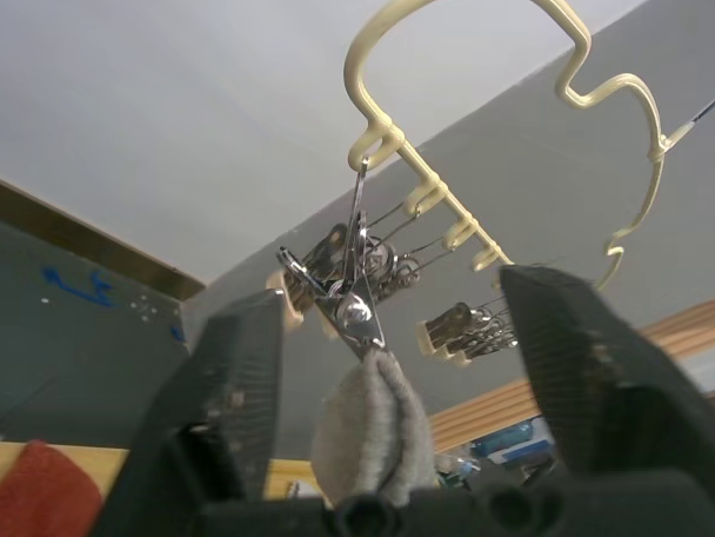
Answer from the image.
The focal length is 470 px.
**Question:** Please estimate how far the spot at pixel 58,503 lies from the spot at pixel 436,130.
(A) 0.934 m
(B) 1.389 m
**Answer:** A

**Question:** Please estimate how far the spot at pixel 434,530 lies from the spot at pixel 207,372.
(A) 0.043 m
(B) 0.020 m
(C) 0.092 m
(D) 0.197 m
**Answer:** A

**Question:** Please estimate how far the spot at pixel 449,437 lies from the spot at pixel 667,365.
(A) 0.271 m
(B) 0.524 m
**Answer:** B

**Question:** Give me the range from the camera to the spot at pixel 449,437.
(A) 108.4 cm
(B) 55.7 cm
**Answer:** B

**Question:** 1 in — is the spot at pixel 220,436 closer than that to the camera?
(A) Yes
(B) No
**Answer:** B

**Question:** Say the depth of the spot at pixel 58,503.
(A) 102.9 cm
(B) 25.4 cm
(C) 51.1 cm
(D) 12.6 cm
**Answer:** B

